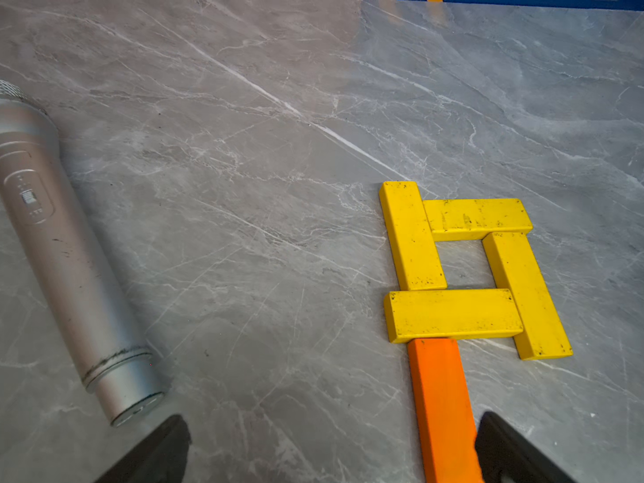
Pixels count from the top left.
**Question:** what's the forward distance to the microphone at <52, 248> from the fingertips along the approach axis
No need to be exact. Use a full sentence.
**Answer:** To be level with the microphone at <52, 248>, the gripper must still advance 9 centimeters.

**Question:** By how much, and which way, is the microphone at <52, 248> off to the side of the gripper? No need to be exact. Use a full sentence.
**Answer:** The left-right offset of the microphone at <52, 248> with respect to the end effector is 15 centimeters left.

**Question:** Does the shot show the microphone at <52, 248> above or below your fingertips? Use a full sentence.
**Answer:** The microphone at <52, 248> appears above the fingertips in the shot.

